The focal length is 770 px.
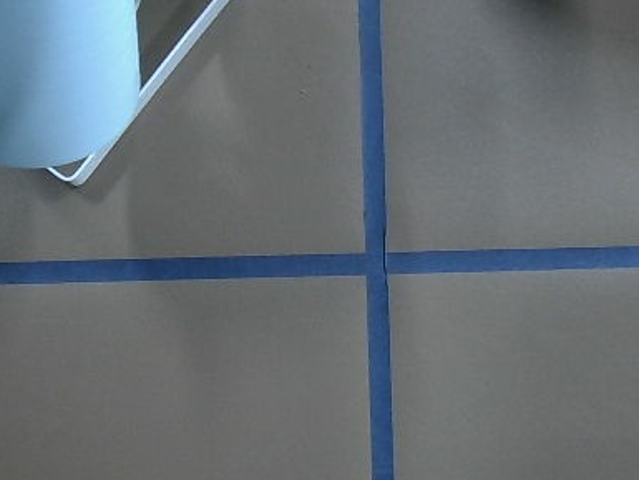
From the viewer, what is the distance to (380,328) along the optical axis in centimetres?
34.7

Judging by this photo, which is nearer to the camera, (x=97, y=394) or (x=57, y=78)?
(x=57, y=78)

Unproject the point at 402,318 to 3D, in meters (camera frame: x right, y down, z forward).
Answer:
(0.037, 0.035, 0.348)

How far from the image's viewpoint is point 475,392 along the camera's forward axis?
0.347 metres

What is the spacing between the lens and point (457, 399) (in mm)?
346

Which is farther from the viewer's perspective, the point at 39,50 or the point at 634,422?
the point at 634,422

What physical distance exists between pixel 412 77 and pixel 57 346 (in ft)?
0.658

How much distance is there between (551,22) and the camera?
1.197 feet

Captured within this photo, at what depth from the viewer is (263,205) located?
349 mm

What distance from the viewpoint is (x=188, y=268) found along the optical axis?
1.131 feet

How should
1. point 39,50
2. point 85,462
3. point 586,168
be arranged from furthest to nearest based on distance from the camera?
point 586,168 > point 85,462 > point 39,50

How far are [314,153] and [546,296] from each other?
0.406 ft

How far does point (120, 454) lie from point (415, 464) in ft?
0.433

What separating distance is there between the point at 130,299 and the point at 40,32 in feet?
0.502

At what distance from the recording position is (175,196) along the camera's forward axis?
0.348 metres

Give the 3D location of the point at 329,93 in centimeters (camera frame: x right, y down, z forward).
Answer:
(0.4, -6.6, 35.6)

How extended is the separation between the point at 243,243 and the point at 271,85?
0.073 m

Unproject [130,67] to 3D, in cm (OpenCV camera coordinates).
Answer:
(-6.1, -5.6, 25.4)

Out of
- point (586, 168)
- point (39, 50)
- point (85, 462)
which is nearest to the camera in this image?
point (39, 50)

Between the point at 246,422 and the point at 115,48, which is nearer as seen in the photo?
the point at 115,48

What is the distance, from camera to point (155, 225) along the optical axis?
1.135 feet

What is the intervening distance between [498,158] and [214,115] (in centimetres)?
13.0

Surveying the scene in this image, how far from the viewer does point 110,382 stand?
0.338m
